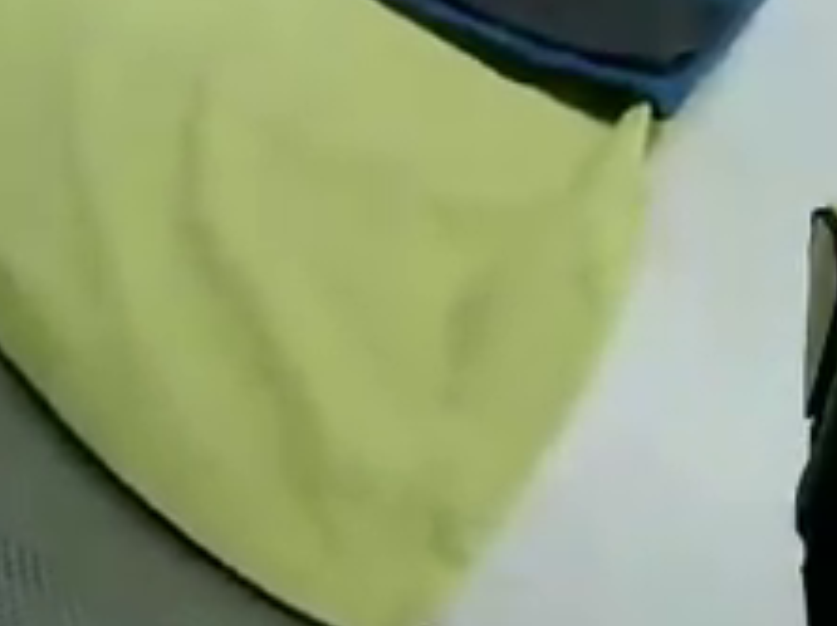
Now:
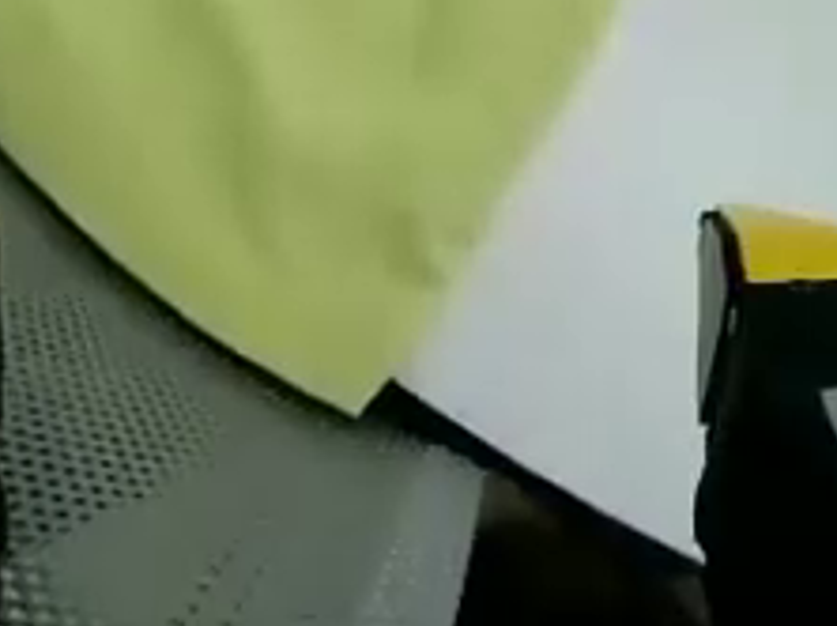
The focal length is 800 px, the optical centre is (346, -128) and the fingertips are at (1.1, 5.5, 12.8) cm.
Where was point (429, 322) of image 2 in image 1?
[457, 591]
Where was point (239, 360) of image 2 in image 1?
[295, 614]
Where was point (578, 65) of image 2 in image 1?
[581, 389]
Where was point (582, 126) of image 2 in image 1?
[583, 437]
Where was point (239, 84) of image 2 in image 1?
[301, 409]
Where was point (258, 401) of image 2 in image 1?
out of view
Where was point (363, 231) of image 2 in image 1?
[402, 523]
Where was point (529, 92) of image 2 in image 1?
[539, 413]
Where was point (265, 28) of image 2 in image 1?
[320, 367]
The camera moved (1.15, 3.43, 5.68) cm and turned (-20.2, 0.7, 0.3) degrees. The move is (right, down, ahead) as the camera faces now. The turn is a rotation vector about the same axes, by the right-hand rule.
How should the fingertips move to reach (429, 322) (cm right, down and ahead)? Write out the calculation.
In image 1: (457, 591)
Lens distortion: too large to triangulate
Depth by eye ≈ 17.4 cm
Right of the camera ≈ 2.1 cm
Down from the camera ≈ 11.1 cm
Offset = (right, down, depth) - fingertips = (2.1, 11.1, 17.4) - (1.1, 5.5, 12.8) = (1.0, 5.6, 4.6) cm
Would closing now pinch that exact spot? no
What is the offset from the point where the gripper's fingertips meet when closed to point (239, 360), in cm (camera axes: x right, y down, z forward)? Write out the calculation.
In image 1: (295, 614)
Lens distortion: too large to triangulate
Depth by eye ≈ 17.1 cm
Right of the camera ≈ -2.7 cm
Down from the camera ≈ 12.1 cm
Offset = (right, down, depth) - fingertips = (-2.7, 12.1, 17.1) - (1.1, 5.5, 12.8) = (-3.8, 6.6, 4.3) cm
Would closing now pinch that exact spot? no
